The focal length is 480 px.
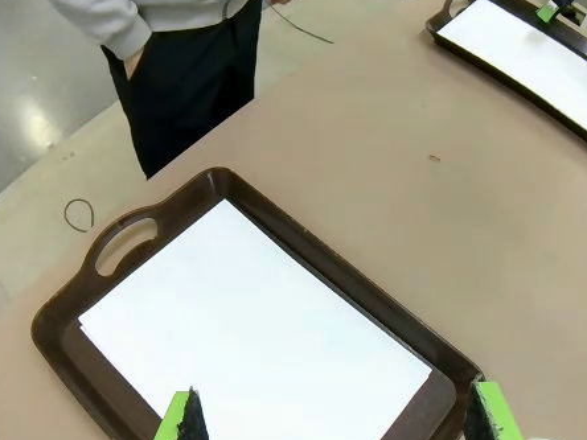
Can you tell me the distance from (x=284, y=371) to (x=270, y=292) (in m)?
0.09

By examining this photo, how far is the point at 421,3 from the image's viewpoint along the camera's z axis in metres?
0.80

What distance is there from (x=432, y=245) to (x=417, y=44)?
376 millimetres

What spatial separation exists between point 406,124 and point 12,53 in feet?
7.03

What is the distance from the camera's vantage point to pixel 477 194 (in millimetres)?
579

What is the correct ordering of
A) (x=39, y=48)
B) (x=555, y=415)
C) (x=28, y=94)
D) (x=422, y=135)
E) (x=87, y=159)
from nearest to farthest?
(x=555, y=415) < (x=422, y=135) < (x=87, y=159) < (x=28, y=94) < (x=39, y=48)

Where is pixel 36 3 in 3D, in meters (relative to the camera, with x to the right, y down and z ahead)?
(-1.431, -1.214, 2.196)

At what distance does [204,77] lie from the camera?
781 mm

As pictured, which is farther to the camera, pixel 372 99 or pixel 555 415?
pixel 372 99

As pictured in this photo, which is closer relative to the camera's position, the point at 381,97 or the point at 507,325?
the point at 507,325

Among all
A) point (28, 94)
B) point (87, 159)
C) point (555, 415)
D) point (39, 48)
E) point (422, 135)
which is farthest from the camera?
point (39, 48)

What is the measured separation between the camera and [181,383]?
17.08 inches

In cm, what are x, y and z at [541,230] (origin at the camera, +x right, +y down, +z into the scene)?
(31.8, 1.0, 55.8)

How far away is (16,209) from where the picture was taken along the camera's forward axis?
1.53 m

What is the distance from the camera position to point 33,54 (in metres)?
1.95

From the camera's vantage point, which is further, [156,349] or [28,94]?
[28,94]

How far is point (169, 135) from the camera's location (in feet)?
2.79

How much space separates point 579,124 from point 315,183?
420mm

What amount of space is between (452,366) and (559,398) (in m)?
0.14

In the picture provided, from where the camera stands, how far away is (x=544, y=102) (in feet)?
2.13

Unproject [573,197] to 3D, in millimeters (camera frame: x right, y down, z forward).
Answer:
(391, -37, 592)

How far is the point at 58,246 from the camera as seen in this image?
1.46 m

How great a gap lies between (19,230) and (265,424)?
56.16 inches
